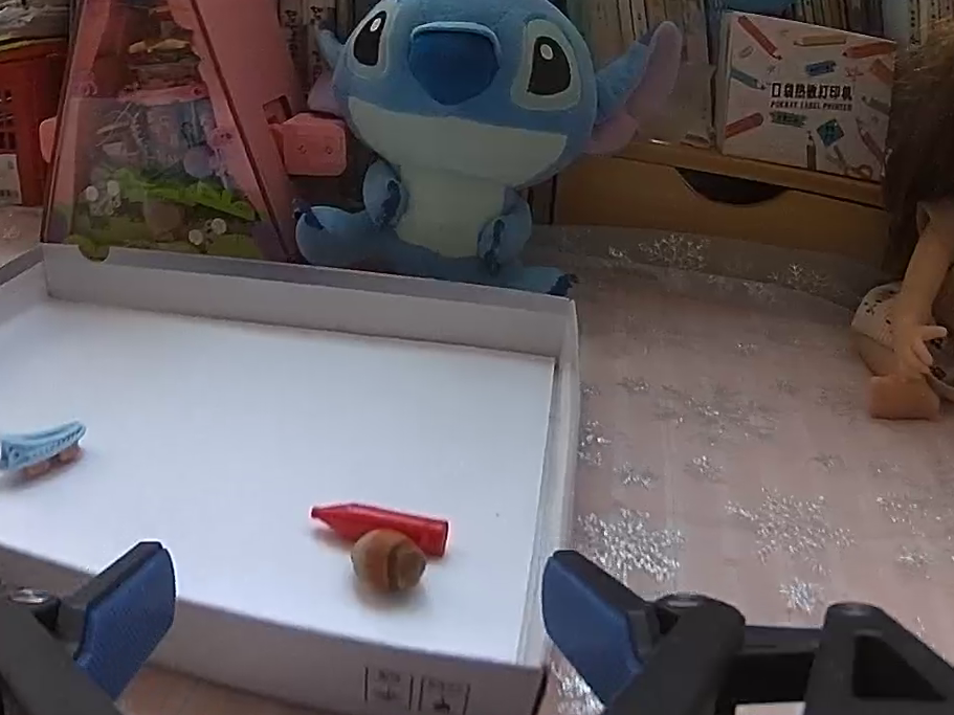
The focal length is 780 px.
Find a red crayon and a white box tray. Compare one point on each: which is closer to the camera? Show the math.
Red crayon: at (349, 517), depth ≈ 25.9 cm
White box tray: at (238, 395), depth ≈ 34.5 cm
Comparison: 25.9 < 34.5
Answer: red crayon
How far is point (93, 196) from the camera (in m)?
0.483
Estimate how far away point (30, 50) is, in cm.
53.2
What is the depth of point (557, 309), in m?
0.368
